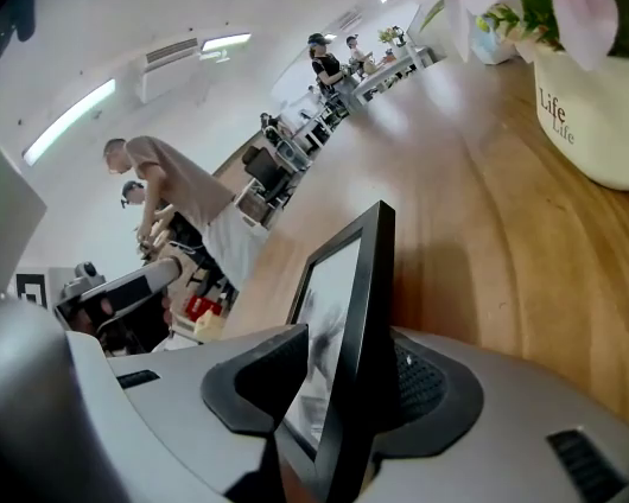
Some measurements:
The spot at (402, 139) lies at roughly 0.220 m from the camera.
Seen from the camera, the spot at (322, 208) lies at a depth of 0.279 m.
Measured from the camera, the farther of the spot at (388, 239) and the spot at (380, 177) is the spot at (380, 177).
